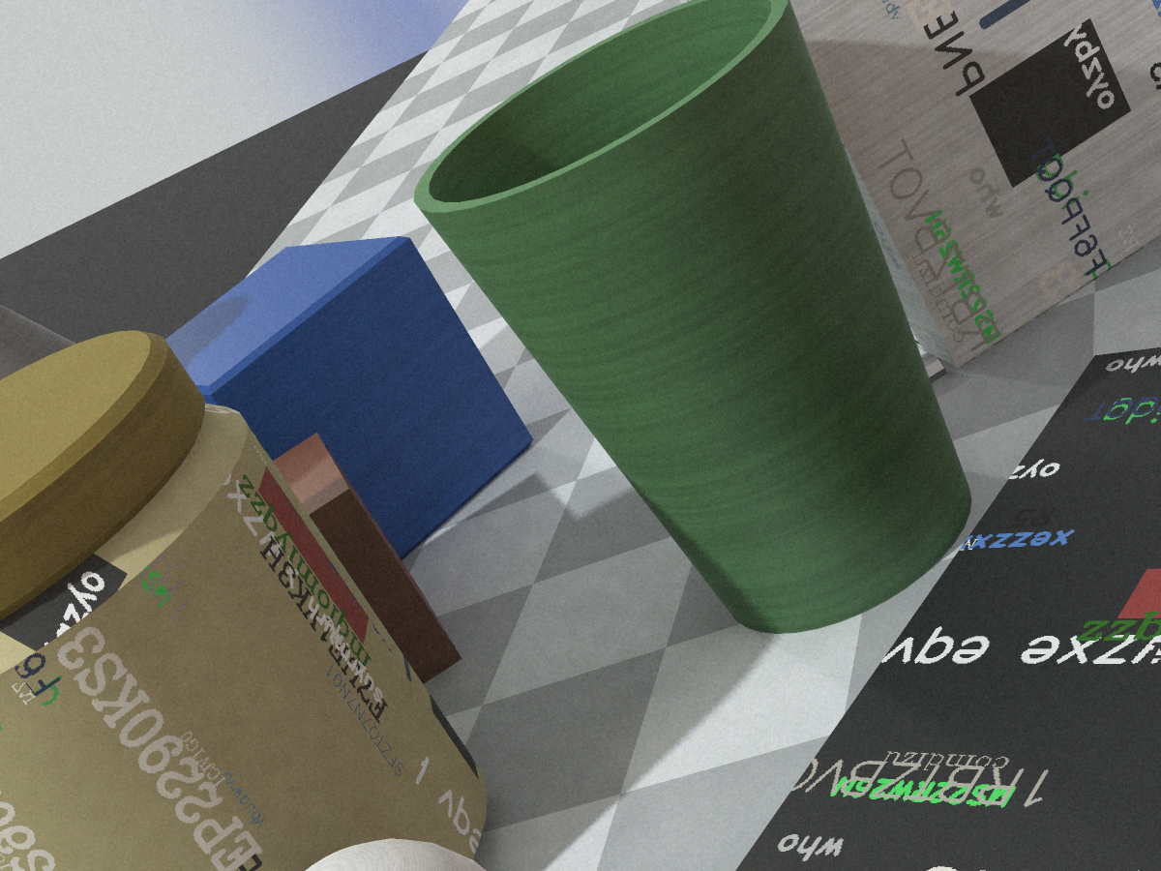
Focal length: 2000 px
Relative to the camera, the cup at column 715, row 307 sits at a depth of 0.322 metres.
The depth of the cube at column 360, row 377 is 0.469 metres.
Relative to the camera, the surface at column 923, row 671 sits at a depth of 0.312 metres.
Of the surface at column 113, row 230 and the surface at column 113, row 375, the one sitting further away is the surface at column 113, row 230.
